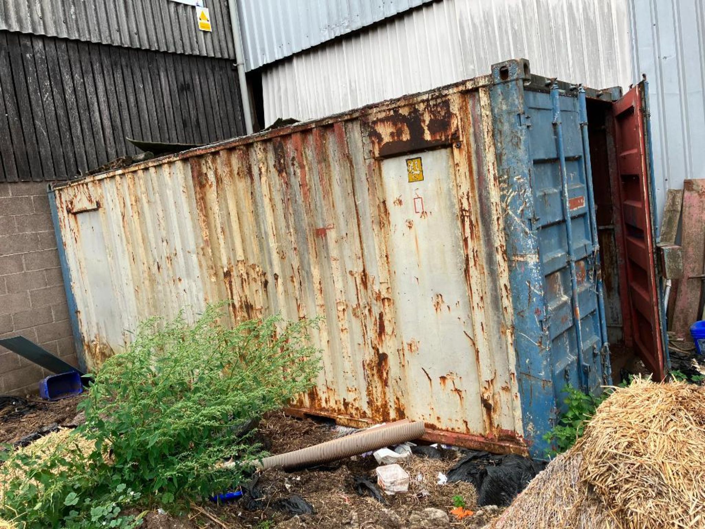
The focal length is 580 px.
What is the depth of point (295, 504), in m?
3.584
